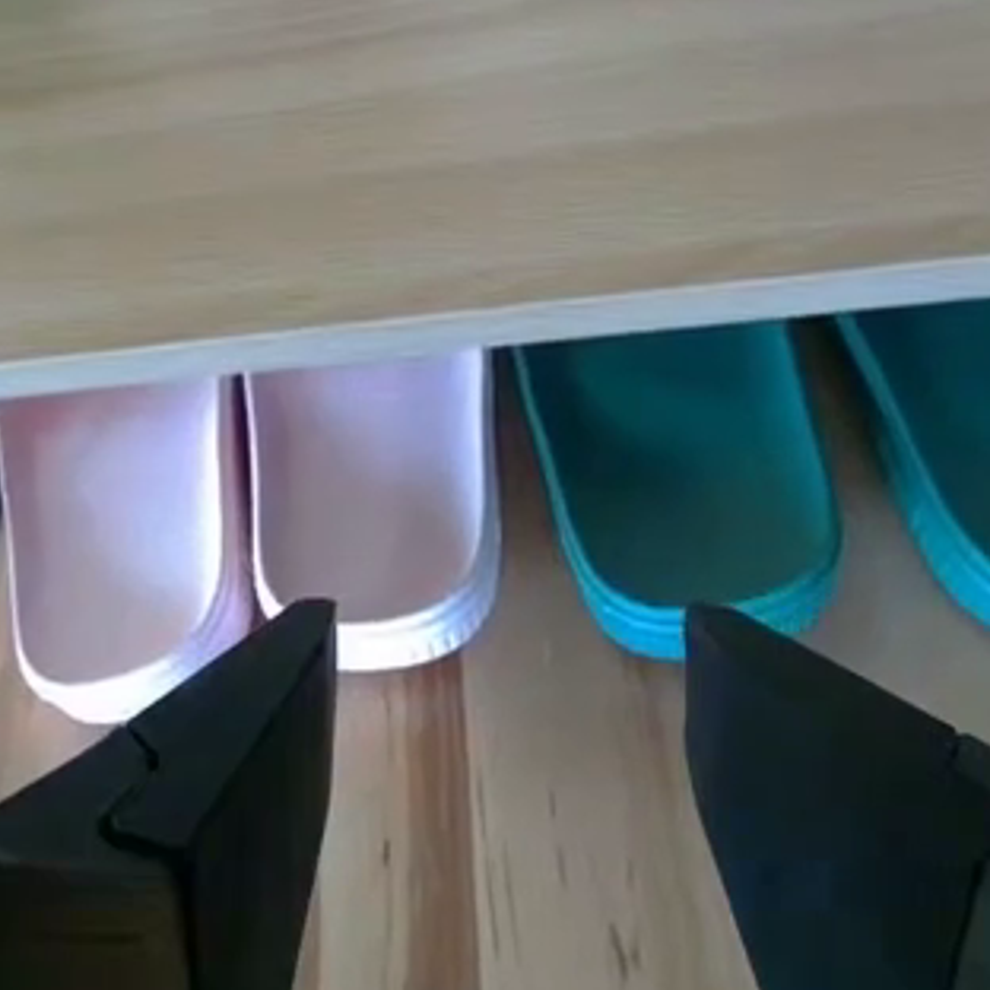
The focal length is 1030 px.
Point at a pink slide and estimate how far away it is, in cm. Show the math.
Pixel: (118, 455)
Endpoints: (11, 566), (241, 541)
Size in pixels = √((241 − 11)² + (566 − 541)²) = 231 px
Real size ≈ 8.1 cm
Depth = focal length × real size / size in pixels = 1030 × 8.1 / 231 = 36.1 cm
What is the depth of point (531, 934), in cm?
27.7
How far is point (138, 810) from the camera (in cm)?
6.2
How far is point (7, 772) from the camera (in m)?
0.332
